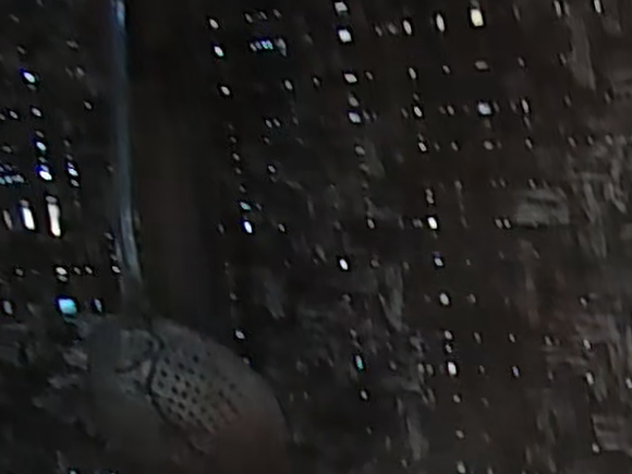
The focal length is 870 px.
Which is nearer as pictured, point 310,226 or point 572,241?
point 572,241

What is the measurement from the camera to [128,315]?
2.252 ft

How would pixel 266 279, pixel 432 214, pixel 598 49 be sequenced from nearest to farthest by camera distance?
pixel 598 49
pixel 432 214
pixel 266 279

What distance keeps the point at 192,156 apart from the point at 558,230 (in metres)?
0.324

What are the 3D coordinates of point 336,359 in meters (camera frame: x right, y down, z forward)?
(0.020, 0.121, 0.868)

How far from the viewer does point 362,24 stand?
78.2cm

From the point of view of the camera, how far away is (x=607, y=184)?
0.720 metres

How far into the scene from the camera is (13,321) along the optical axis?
0.976 meters

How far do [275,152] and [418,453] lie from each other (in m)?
0.327

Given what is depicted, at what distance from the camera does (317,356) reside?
0.874 metres

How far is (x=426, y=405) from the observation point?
33.13 inches

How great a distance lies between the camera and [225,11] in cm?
82.2

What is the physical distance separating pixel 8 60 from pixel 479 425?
23.73 inches

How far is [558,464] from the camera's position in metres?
0.792

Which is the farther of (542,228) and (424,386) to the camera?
(424,386)

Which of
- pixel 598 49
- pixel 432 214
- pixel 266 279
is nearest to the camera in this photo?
pixel 598 49

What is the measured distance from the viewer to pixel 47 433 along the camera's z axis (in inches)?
42.04

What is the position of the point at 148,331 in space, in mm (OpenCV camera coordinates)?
(-130, 74, 684)

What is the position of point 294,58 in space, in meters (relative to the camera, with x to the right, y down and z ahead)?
(-0.020, -0.167, 0.815)

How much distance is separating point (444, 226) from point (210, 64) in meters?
0.268

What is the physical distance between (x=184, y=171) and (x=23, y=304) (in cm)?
32.9

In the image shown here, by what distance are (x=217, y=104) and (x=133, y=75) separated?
140mm

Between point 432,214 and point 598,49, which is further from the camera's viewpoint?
point 432,214
